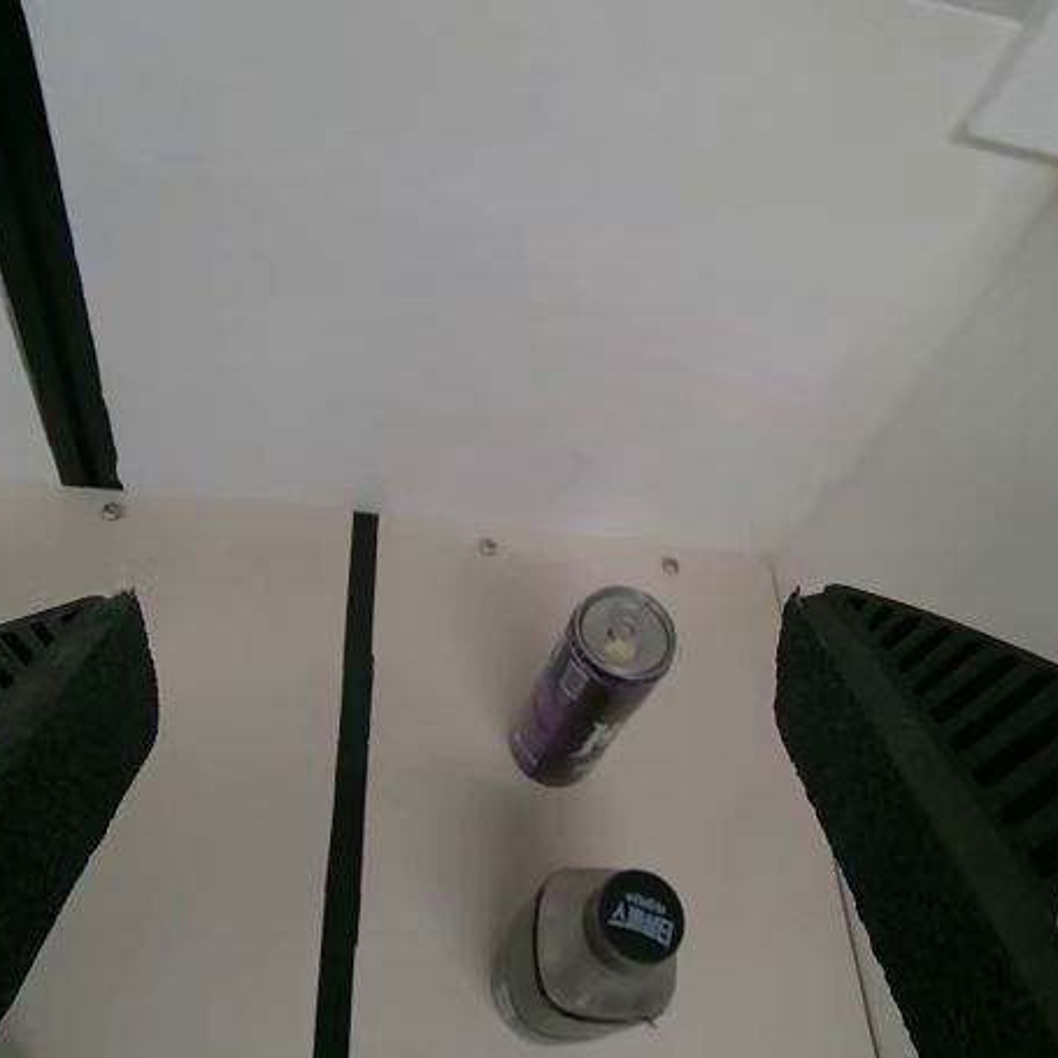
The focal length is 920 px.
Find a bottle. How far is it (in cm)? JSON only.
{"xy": [584, 970], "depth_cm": 39.0}
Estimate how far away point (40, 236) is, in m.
0.451
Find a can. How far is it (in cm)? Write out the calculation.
Pixel: (615, 652)
Endpoints: (550, 665), (636, 710)
Apparent size = √((636 − 550)² + (710 − 665)²) = 97 px
Actual size ≈ 5.1 cm
Distance = focal length × actual size ÷ apparent size = 920 × 5.1 ÷ 97 = 48.4 cm
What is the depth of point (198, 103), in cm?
40.3
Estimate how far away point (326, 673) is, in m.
0.581
